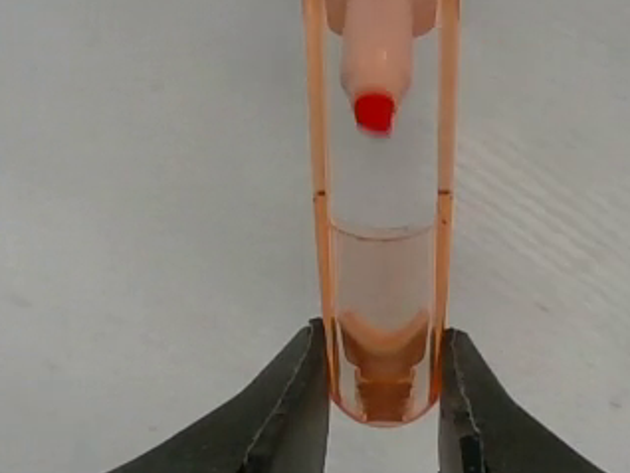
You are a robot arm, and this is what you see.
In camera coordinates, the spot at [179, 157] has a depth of 10.0 inches.
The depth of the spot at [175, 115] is 10.0 inches.
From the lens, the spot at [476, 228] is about 9.5 inches away.
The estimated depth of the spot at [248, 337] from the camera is 10.0 inches.
